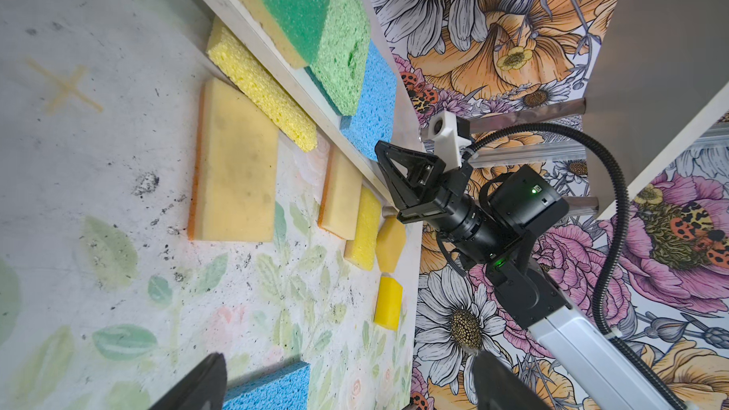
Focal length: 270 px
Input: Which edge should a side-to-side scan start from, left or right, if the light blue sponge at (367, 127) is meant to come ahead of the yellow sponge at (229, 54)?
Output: right
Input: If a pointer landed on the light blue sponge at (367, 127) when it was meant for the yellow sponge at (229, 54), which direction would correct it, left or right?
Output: left
